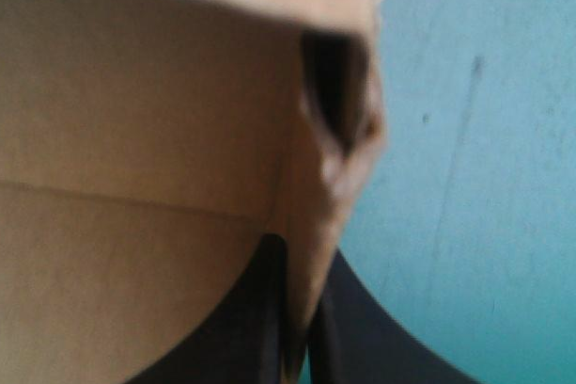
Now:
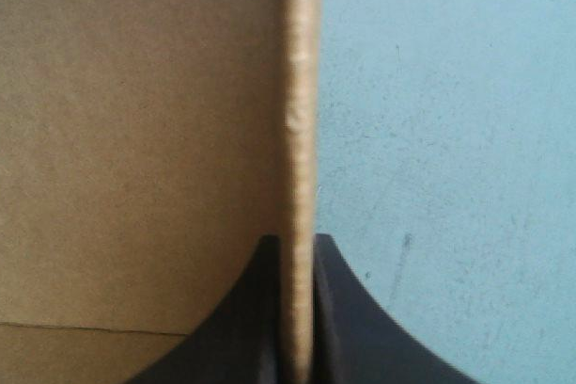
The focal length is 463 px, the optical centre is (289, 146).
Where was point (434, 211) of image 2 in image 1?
[516, 20]
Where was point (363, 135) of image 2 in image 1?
out of view
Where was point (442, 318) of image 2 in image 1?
[525, 161]
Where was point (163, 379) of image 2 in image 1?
on the gripper
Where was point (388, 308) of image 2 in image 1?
[453, 156]
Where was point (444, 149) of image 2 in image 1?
out of view
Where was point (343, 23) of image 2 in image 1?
out of view
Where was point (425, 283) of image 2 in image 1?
[502, 120]
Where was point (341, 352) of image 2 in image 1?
on the gripper
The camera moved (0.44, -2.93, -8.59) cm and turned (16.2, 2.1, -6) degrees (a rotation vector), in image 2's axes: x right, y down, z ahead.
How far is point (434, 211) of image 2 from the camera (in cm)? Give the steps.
Same point in image 1: (516, 20)
Lens distortion: small
With the camera's turn undone = (516, 20) rotated by (-16.2, -2.1, 6) degrees = (494, 177)
Shift in x = 494 - 434 = 60 px
Pixels from centre = 494 - 289 = 205 px
Depth = (focal length * move right - pixels from centre * move ahead) / shift = (463 * 0.44 - 205 * (-8.59)) / 60 = (203.72 - (-1760.95)) / 60 = 1964.67 / 60 = 32.7 cm
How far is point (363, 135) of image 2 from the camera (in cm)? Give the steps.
Same point in image 1: out of view, so can't triangulate
Depth: about 34.1 cm
